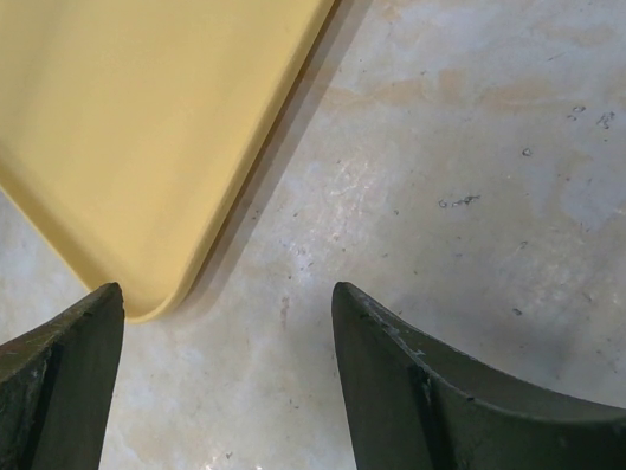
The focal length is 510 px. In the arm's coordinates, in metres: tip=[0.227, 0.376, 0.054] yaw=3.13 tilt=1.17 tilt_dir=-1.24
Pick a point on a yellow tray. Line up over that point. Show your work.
Yellow tray: pixel (121, 43)
Spot straight below the gripper: (299, 298)
Error right in the image ≈ -0.092 m
Error up in the image ≈ 0.125 m
Image right, in the arm's axes = (cos(yaw), sin(yaw)) = (cos(3.13), sin(3.13)) = (-1.000, 0.012)
Image up, in the arm's axes = (-sin(yaw), cos(yaw)) = (-0.012, -1.000)
Move = error right × image right + error up × image up = -0.092 × (-1.000, 0.012) + 0.125 × (-0.012, -1.000) = (0.090, -0.126) m
Goal = tip + move = (0.227, 0.376) + (0.090, -0.126) = (0.317, 0.250) m
Length of the move = √(0.090² + (-0.126)²) = 0.155 m
Already lined up (within 0.02 m)? 0.155 ≥ 0.02, so no
